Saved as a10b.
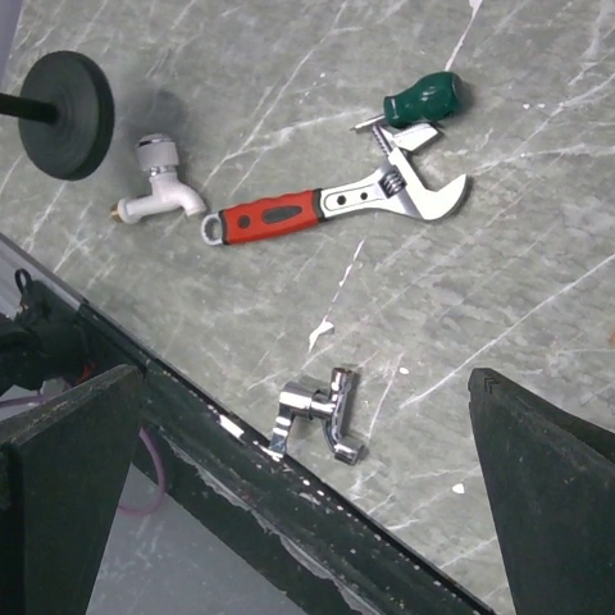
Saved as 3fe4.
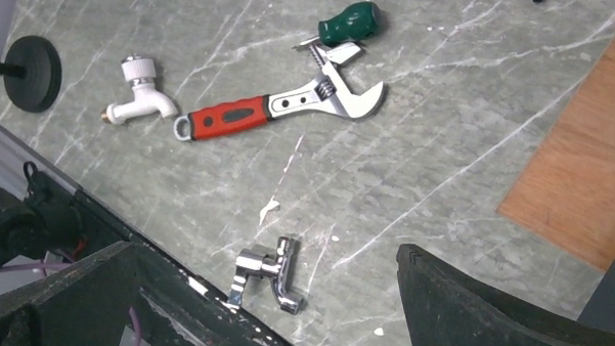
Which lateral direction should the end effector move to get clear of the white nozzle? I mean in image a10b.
right
